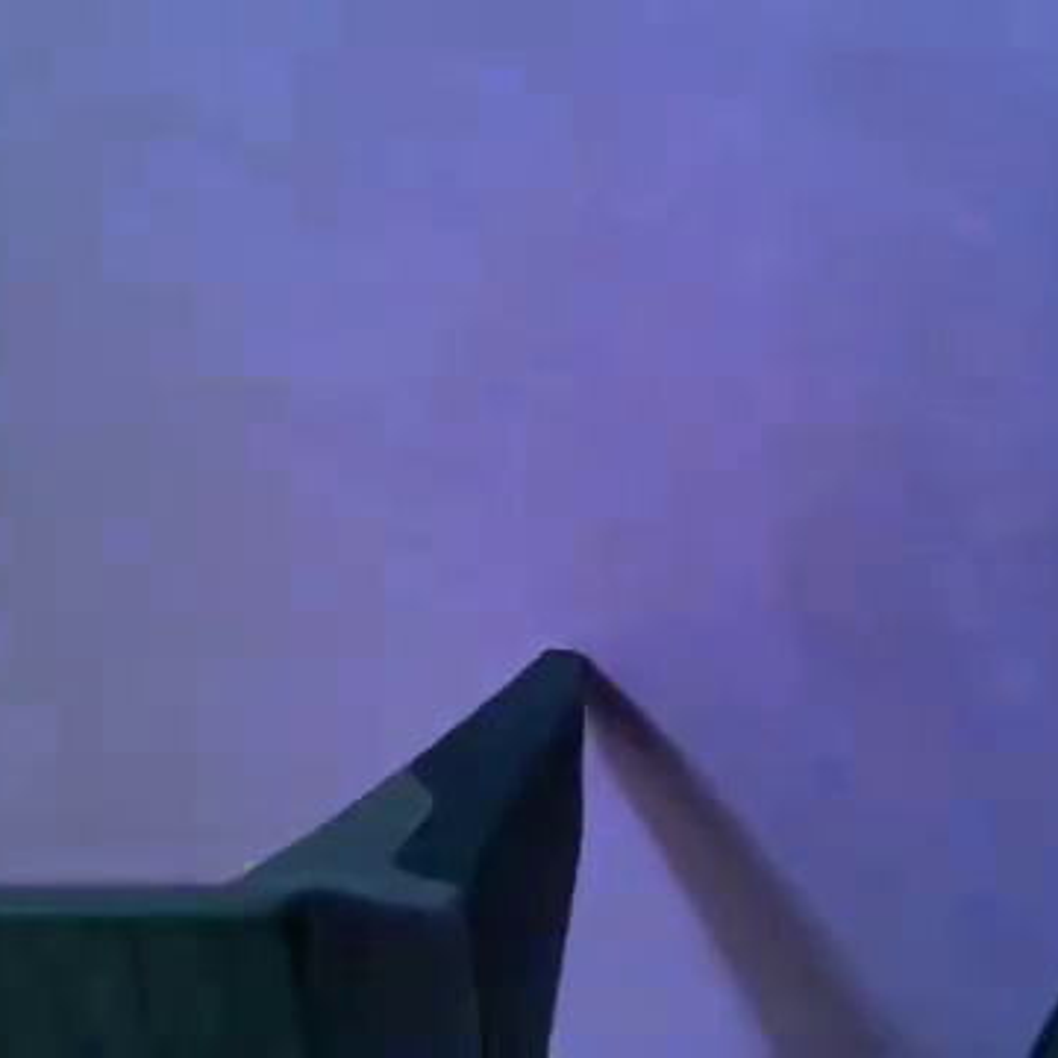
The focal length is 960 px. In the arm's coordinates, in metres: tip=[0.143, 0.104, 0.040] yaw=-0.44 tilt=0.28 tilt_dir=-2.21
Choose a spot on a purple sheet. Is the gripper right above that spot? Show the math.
Purple sheet: pixel (154, 327)
Going straight down, the gripper lands at: (714, 695)
Gap right in the image ≈ -0.066 m
Gap up in the image ≈ 0.033 m
Image right, in the arm's axes = (cos(yaw), sin(yaw)) = (cos(-0.44), sin(-0.44)) = (0.905, -0.426)
Image up, in the arm's axes = (-sin(yaw), cos(yaw)) = (0.426, 0.905)
Move = gap right × image right + gap up × image up = -0.066 × (0.905, -0.426) + 0.033 × (0.426, 0.905) = (-0.046, 0.058) m
New position = tip + move = (0.143, 0.104) + (-0.046, 0.058) = (0.097, 0.162) m
Distance to move = √((-0.046)² + 0.058²) = 0.074 m
Lined up (within 0.02 m)? 0.074 ≥ 0.02, so no
